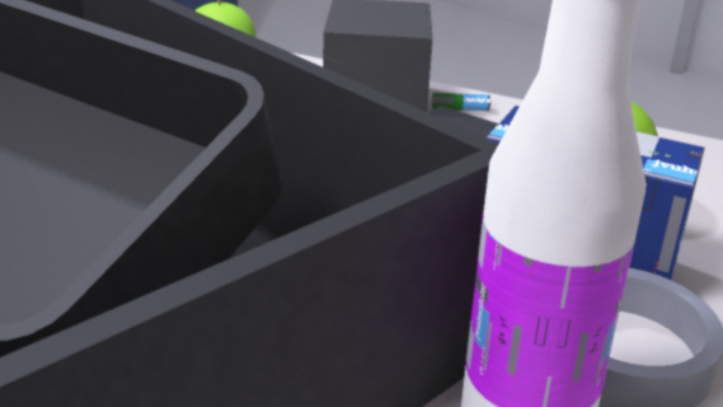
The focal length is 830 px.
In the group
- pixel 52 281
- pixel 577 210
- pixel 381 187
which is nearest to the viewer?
pixel 577 210

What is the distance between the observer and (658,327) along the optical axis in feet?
1.51

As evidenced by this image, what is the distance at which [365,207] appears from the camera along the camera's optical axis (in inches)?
12.78

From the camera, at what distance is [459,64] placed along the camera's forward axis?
2.87 metres

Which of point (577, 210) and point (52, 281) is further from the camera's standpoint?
point (52, 281)

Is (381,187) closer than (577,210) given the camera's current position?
No

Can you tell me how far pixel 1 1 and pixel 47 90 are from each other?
59mm

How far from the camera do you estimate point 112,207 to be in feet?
1.43

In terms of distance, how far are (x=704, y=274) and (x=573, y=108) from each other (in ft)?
0.89

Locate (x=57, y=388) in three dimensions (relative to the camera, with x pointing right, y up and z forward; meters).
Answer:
(-0.086, -0.053, 0.248)

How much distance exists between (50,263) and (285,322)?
162 mm

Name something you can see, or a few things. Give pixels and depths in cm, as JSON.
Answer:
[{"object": "bin", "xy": [36, 168], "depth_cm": 46.0}, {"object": "box", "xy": [381, 46], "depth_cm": 64.5}, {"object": "bottle", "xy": [559, 224], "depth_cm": 29.5}, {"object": "battery", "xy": [461, 101], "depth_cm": 70.8}]

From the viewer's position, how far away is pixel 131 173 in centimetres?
45.2

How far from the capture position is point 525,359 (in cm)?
32.7

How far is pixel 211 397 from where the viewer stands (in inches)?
11.62

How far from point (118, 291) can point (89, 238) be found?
89 millimetres

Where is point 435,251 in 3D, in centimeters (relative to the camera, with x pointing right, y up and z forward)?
(3.2, -2.0, 35.7)

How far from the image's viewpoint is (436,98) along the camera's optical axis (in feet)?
2.32
